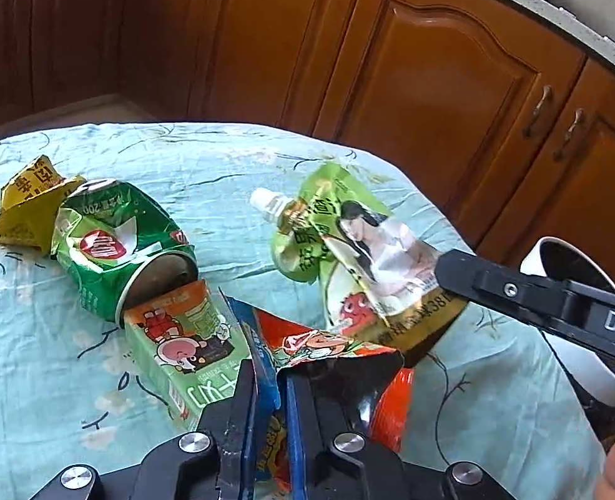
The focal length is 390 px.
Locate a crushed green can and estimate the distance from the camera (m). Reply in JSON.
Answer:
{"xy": [112, 249], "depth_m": 0.178}

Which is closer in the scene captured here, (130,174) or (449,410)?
(449,410)

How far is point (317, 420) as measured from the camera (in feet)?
0.27

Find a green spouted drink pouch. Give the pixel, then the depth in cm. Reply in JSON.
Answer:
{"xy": [349, 249], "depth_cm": 17.9}

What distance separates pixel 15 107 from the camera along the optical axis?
3.228 feet

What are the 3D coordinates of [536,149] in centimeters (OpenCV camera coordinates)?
(42.2, -18.6, 60.1)

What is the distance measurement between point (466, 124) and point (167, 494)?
2.461ft

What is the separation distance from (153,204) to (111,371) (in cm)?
10.4

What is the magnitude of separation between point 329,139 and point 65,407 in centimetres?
81.4

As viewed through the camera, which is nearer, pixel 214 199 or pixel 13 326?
pixel 13 326

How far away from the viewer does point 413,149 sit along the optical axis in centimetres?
75.7

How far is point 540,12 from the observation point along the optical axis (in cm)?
46.6

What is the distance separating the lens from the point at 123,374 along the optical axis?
0.17 meters

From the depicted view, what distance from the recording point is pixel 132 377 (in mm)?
167

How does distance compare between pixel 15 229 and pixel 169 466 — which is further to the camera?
pixel 15 229

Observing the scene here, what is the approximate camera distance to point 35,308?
0.17 metres

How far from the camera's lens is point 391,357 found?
11.7 cm

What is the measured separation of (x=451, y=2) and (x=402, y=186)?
1.543 ft

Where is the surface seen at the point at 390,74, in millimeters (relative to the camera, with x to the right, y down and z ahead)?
(174, -356, 714)
